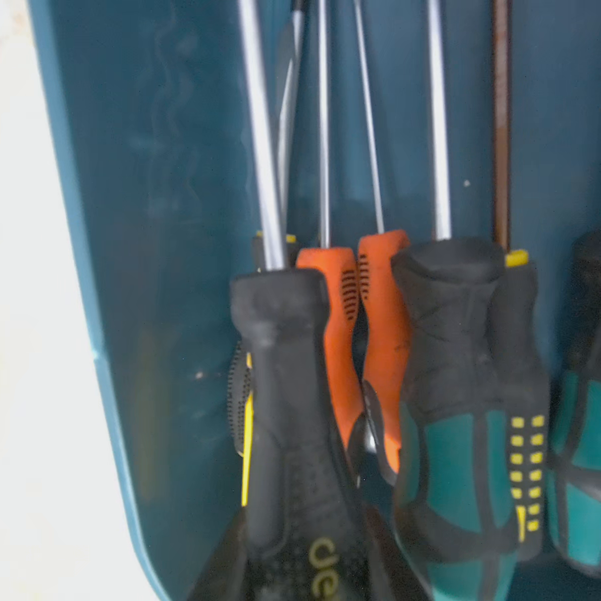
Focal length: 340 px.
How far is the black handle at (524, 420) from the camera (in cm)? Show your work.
True size ≈ 8.7 cm
Endpoints: (508, 267), (539, 551)
Size in the image = √((539 - 508)² + (551 - 267)²) = 286 px
Depth = focal length · true size / size in the image = 340 · 8.7 / 286 = 10.3 cm
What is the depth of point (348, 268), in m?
0.109
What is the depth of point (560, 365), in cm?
11.3
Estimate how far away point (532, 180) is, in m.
0.101
